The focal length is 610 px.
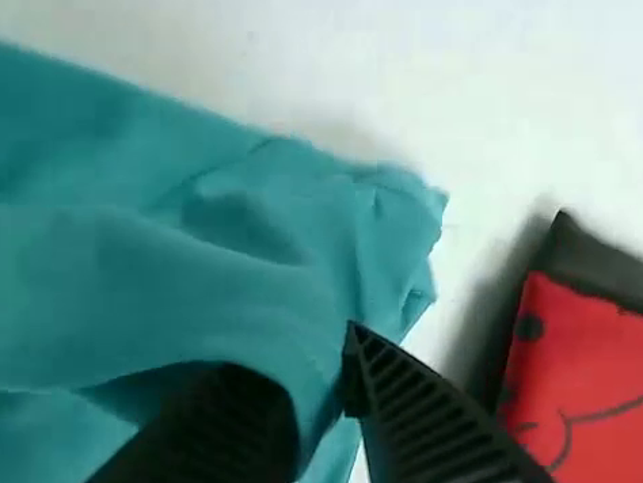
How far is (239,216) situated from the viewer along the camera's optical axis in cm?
18.2

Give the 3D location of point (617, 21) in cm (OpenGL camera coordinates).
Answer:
(11.1, 8.3, -22.3)

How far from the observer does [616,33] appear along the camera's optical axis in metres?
0.223

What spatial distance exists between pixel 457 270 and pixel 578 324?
46 mm

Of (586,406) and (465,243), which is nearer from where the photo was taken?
(586,406)

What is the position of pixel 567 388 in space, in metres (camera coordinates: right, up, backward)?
(0.076, -0.045, -0.183)

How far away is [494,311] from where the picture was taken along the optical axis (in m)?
0.217

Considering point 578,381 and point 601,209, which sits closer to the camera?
point 578,381

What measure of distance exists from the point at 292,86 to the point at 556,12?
10.2 centimetres

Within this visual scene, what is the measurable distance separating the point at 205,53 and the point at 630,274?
6.39 inches

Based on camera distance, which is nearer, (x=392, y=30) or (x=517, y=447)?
(x=517, y=447)

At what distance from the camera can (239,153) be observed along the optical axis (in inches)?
7.85

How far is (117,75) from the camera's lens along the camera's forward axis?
210 millimetres

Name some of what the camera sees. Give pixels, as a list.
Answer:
- teal shirt (125, 234)

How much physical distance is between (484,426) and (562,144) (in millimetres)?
156

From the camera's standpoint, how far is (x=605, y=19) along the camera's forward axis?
0.732ft

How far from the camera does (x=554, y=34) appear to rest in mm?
222

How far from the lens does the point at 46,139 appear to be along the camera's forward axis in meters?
0.197
